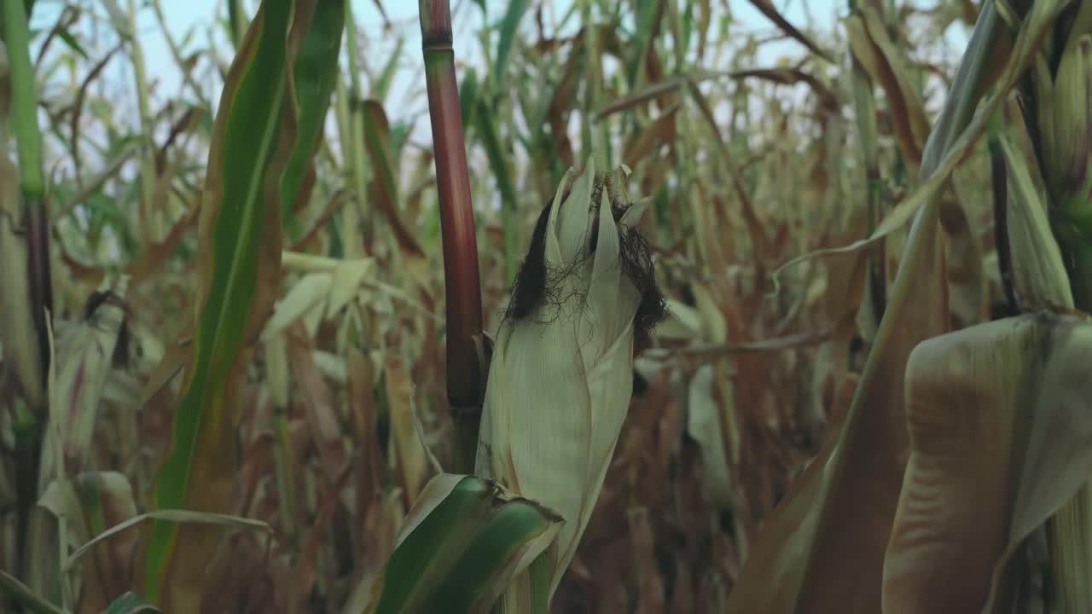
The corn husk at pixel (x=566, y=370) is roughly 3.0 inches across.
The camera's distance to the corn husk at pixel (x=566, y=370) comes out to 26.0 inches.
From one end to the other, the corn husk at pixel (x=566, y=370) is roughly 9.4 inches.
